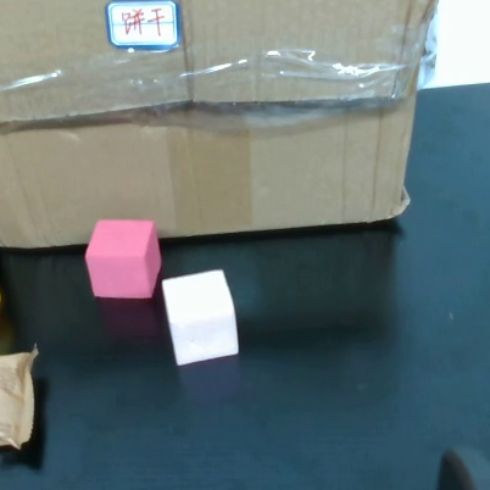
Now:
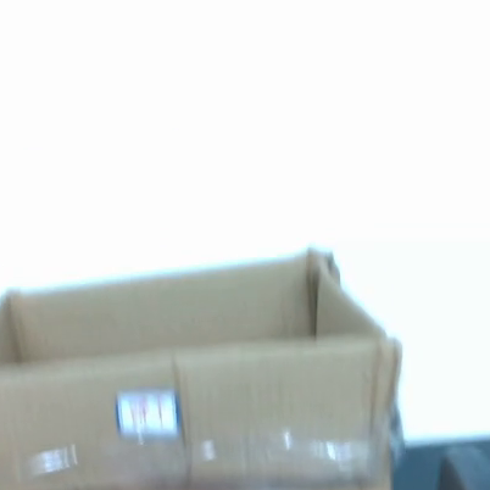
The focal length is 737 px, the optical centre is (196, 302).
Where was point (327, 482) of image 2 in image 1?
[344, 106]
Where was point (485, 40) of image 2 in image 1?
out of view
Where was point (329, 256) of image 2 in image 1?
out of view
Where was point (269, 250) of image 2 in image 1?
out of view
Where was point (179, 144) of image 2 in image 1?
out of view
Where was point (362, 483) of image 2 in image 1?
[383, 108]
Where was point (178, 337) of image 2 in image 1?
out of view
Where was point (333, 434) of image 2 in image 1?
[358, 49]
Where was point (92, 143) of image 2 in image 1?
out of view
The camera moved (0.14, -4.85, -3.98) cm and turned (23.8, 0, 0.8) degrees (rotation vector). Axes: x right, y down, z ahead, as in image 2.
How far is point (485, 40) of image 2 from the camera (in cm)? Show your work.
Same point in image 1: out of view, so can't triangulate
Depth by eye: about 59.1 cm
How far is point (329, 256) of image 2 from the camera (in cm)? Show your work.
Same point in image 1: out of view, so can't triangulate
Depth by eye: about 59.9 cm
